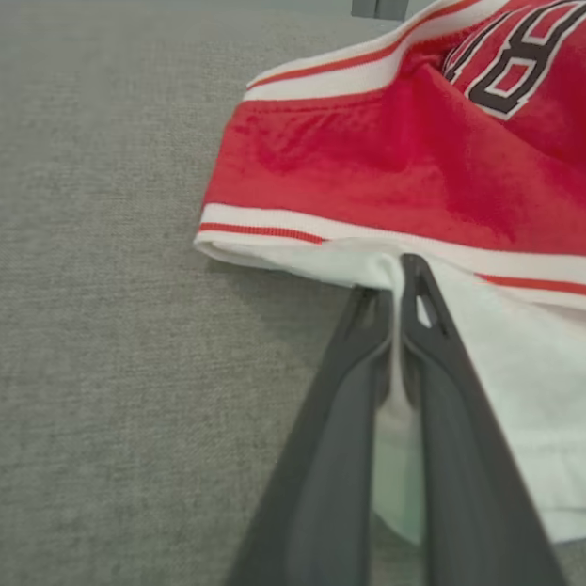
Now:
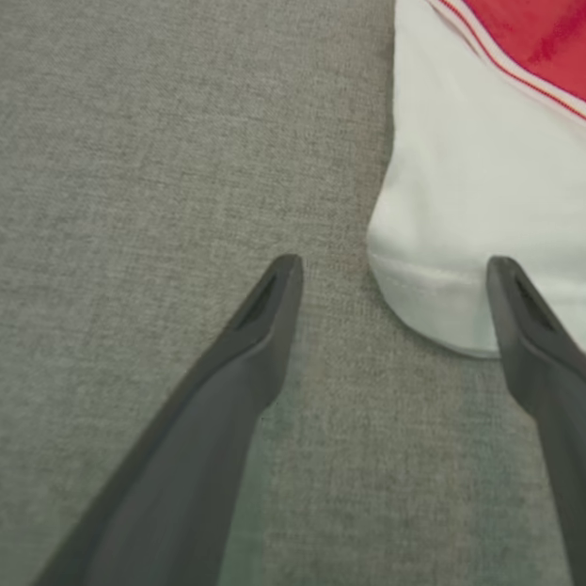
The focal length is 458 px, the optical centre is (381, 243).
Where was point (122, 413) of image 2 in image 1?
out of view
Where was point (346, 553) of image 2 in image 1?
out of view
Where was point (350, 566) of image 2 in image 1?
out of view
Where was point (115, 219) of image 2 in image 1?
out of view
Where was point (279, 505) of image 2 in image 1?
out of view
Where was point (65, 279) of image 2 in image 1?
out of view
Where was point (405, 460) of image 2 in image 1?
out of view
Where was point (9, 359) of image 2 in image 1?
out of view
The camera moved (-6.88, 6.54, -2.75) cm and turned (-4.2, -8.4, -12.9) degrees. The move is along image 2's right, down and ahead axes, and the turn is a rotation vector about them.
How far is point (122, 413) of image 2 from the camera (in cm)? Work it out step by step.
Same point in image 1: out of view, so can't triangulate
Estimated depth: about 9.6 cm
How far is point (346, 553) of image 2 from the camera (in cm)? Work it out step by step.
Same point in image 1: out of view, so can't triangulate
Estimated depth: about 9.2 cm
